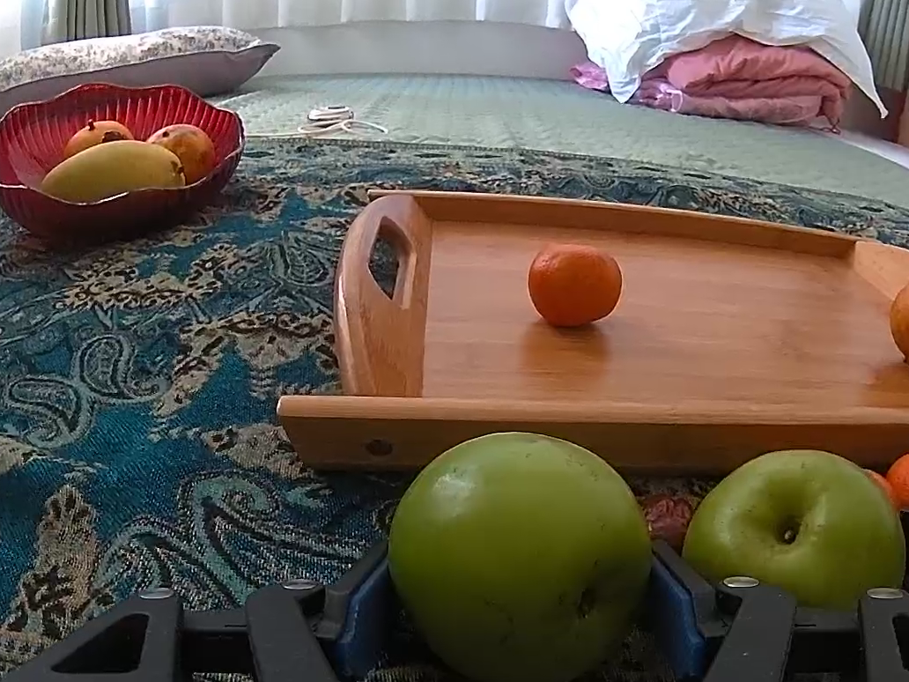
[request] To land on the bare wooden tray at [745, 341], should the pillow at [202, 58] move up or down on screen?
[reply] Down
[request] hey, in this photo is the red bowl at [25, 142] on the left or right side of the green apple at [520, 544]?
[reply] Left
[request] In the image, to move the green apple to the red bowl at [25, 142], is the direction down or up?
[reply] Up
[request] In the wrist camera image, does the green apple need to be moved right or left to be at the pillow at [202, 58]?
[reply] Left
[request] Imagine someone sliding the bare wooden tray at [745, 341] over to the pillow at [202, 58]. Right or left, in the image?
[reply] Left
